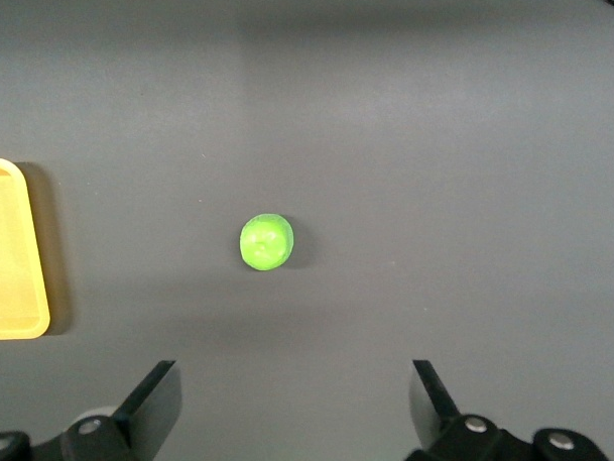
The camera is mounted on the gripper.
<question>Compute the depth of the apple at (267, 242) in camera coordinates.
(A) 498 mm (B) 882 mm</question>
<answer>A</answer>
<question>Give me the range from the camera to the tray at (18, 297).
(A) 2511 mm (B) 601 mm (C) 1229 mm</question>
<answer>B</answer>
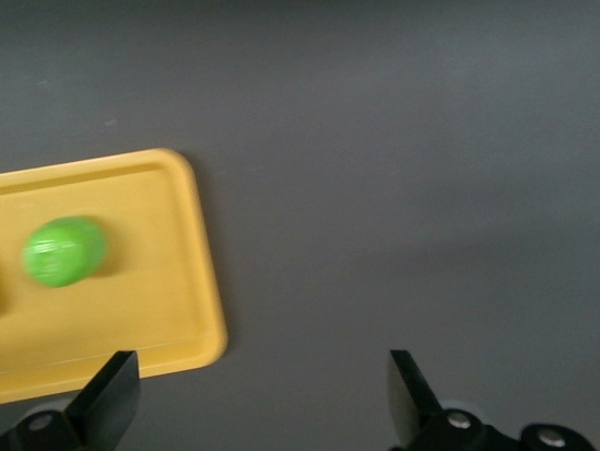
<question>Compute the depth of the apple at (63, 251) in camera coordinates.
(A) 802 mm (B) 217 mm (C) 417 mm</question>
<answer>C</answer>
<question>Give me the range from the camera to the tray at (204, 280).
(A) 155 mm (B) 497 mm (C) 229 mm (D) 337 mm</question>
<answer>B</answer>
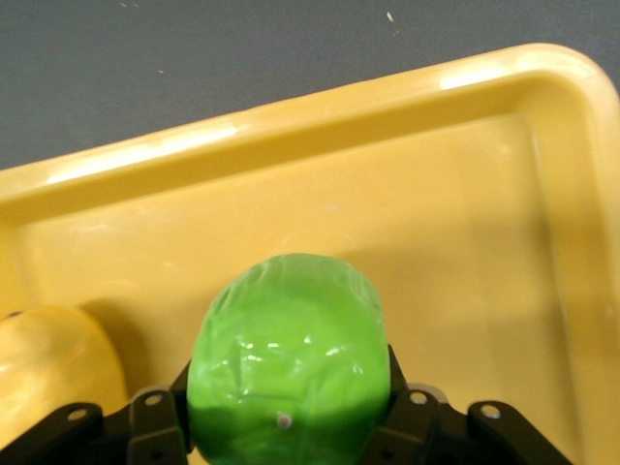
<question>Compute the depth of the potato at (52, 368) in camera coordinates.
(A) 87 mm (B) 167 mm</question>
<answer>B</answer>
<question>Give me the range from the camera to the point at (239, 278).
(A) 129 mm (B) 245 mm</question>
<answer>A</answer>
